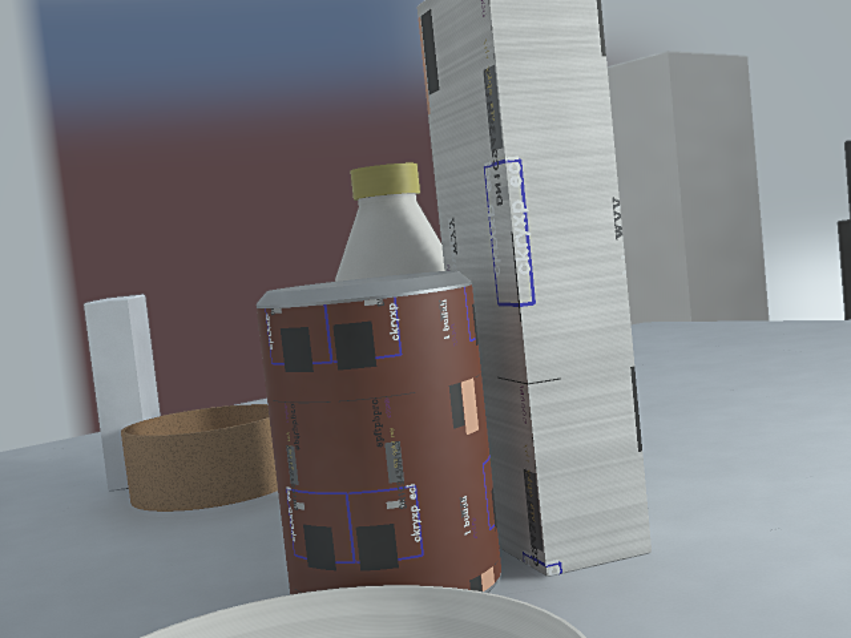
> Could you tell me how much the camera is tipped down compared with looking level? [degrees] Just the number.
4
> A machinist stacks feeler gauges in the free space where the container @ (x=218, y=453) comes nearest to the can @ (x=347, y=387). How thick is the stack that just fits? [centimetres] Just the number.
14.5
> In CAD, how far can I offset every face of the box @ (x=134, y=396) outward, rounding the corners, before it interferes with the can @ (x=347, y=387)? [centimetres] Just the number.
23.1
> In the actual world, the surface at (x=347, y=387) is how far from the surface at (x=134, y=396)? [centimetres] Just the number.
29.9
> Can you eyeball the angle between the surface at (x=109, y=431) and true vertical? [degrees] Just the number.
0
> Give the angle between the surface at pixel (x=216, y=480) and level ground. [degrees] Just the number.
89
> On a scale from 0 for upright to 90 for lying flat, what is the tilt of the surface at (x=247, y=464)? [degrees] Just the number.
1
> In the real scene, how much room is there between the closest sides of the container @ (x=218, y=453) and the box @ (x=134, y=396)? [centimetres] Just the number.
0.4
